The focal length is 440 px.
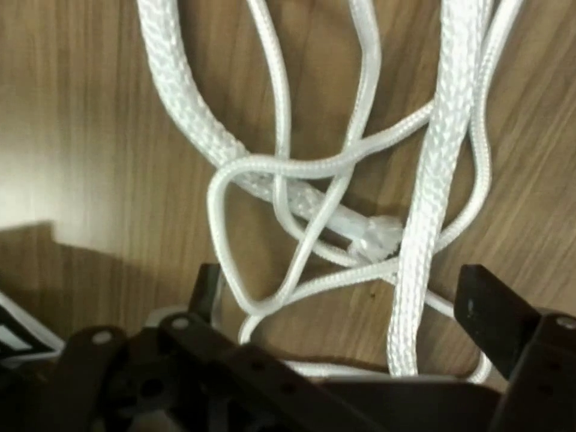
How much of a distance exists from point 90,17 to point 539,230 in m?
0.21

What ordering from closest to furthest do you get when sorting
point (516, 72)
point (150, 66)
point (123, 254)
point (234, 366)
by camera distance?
point (234, 366) < point (150, 66) < point (516, 72) < point (123, 254)

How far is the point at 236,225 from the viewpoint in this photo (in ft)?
0.64

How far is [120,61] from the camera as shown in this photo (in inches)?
6.36

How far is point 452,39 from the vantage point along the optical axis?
0.16 metres

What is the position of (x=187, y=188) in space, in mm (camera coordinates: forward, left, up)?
(187, 43, 12)

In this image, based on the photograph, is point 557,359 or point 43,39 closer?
point 557,359

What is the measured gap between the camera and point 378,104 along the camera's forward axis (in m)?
0.18

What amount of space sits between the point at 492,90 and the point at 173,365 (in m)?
0.16

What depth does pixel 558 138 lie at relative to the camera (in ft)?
0.62

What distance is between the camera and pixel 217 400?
3.64 inches

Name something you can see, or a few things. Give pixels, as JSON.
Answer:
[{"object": "ropes", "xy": [426, 192]}]

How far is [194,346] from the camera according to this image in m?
0.10

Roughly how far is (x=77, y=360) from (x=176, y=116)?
98mm

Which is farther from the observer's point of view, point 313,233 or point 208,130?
point 313,233

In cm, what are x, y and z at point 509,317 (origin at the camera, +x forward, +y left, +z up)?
(13.2, -6.4, -3.0)

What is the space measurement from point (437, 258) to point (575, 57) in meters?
0.10

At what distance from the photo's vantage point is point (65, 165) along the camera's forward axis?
17.8 centimetres
